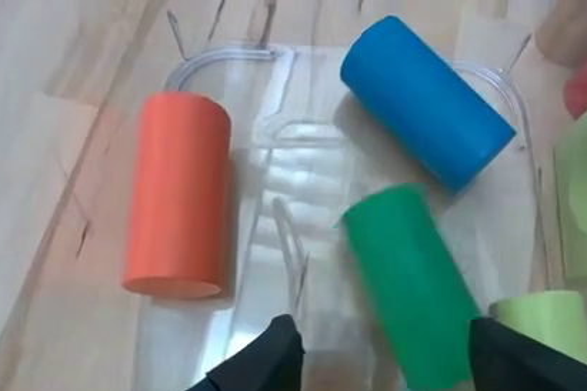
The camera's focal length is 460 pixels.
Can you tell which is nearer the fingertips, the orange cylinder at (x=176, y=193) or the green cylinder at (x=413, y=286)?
The green cylinder.
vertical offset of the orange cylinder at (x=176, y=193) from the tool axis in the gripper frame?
Up by 27 millimeters.
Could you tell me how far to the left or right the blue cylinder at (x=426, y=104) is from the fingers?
Right by 18 millimeters.
